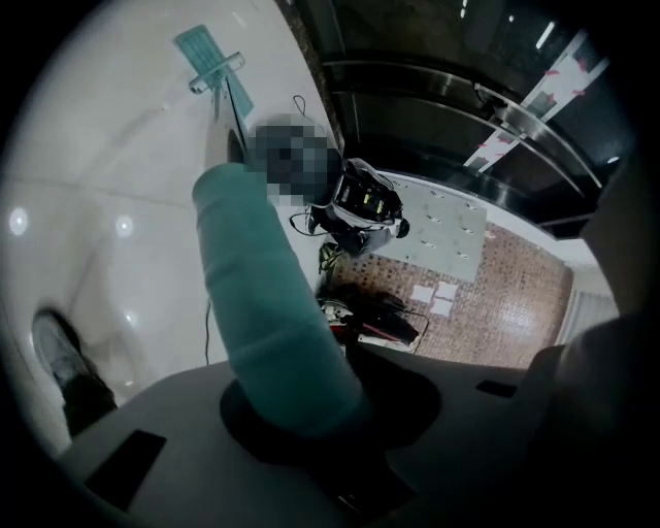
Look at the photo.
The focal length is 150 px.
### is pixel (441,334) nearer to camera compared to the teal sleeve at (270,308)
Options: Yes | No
No

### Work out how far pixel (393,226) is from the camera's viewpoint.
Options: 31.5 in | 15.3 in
31.5 in

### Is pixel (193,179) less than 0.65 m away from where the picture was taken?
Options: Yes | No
Yes

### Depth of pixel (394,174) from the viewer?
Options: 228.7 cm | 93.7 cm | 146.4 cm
146.4 cm

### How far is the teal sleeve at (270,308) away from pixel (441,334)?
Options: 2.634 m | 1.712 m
2.634 m

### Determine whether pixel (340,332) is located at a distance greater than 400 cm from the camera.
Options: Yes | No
No

